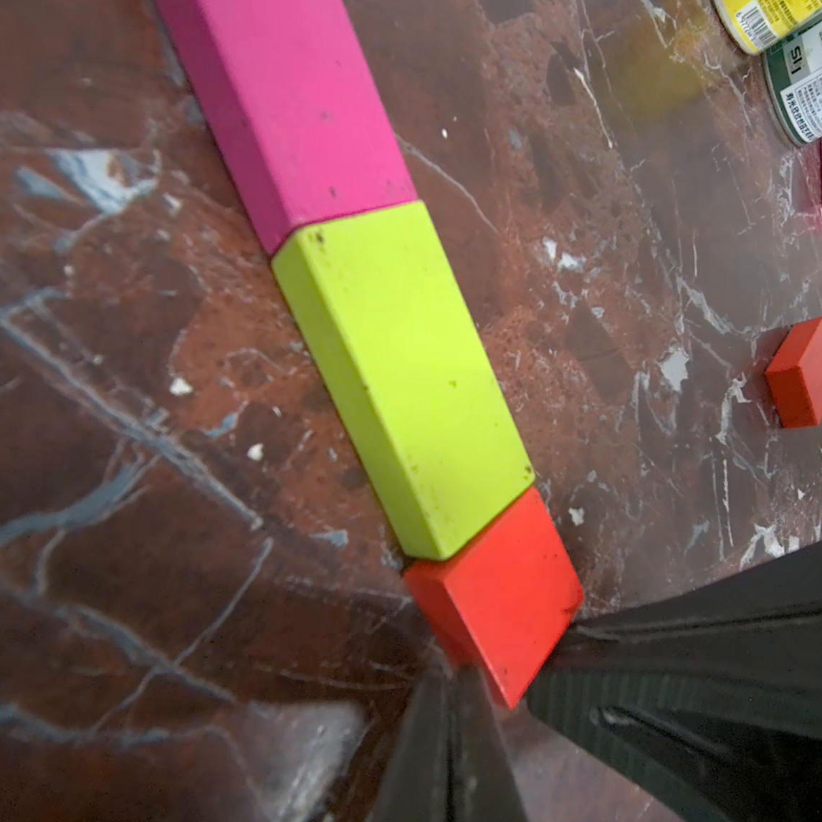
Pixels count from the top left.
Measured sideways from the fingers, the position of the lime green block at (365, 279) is 15 mm left.
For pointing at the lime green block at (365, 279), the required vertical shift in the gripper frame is up.
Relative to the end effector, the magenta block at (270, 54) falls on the left.
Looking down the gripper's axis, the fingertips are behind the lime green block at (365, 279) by 24 mm.
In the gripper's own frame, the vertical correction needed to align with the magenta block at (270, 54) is 103 mm up.
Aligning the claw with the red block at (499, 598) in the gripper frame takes 10 mm right and 16 mm up.
